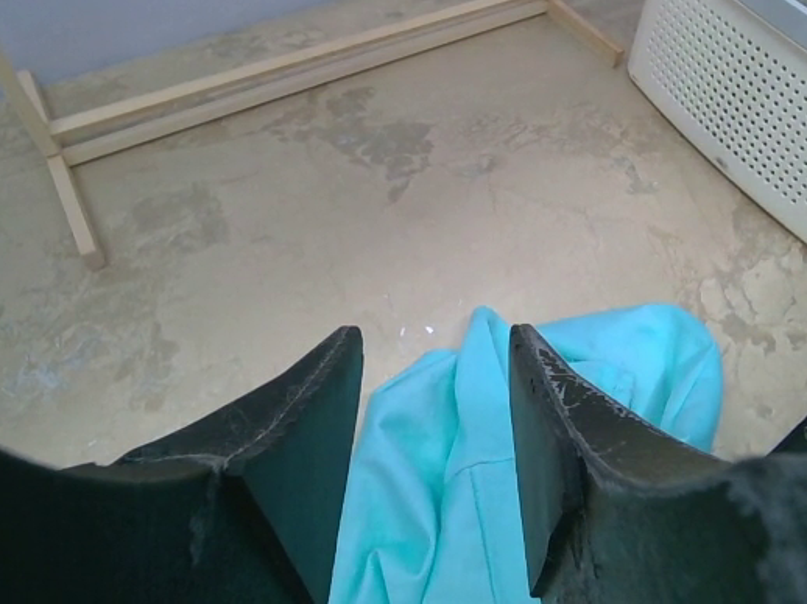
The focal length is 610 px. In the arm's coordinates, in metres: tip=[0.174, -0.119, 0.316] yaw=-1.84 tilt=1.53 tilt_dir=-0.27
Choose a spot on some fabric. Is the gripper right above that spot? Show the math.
Fabric: at (432, 533)
Going straight down, the gripper lands at: (414, 570)
Gap right in the image ≈ 0.010 m
Gap up in the image ≈ 0.020 m
Image right, in the arm's axes = (cos(yaw), sin(yaw)) = (cos(-1.84), sin(-1.84)) = (-0.266, -0.964)
Image up, in the arm's axes = (-sin(yaw), cos(yaw)) = (0.964, -0.266)
Move = gap right * image right + gap up * image up = 0.010 * (-0.266, -0.964) + 0.020 * (0.964, -0.266) = (0.017, -0.015) m
Goal = tip + move = (0.174, -0.119) + (0.017, -0.015) = (0.191, -0.134) m
Length of the move = sqrt(0.017^2 + (-0.015)^2) = 0.023 m
Lined up (within 0.02 m)? 0.023 >= 0.02, so no
